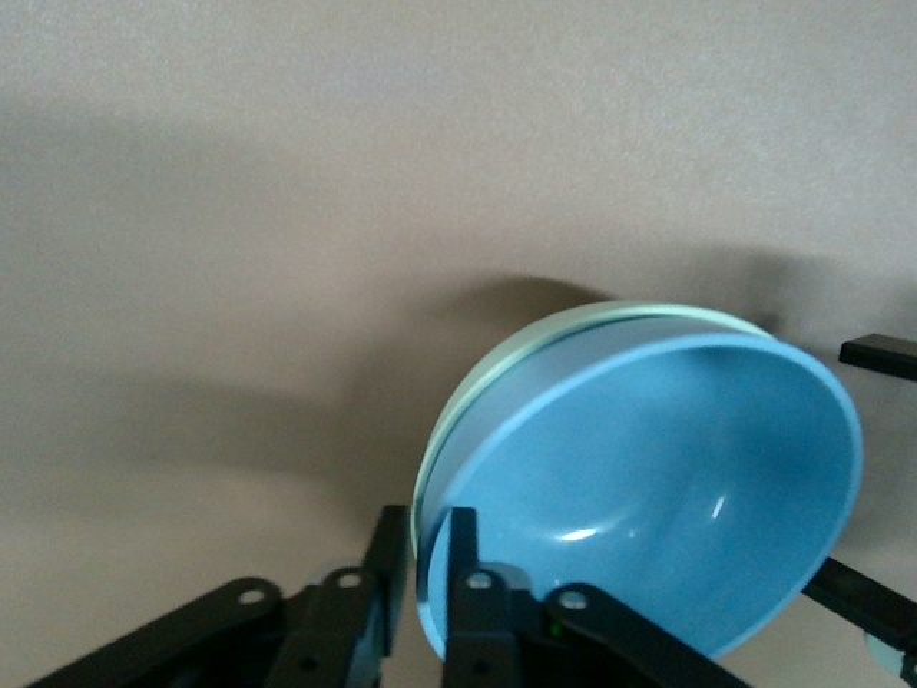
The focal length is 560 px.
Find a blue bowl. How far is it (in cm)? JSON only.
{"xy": [666, 462], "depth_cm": 19.6}
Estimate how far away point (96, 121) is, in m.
0.167
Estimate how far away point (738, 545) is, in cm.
18.6
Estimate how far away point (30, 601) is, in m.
0.222
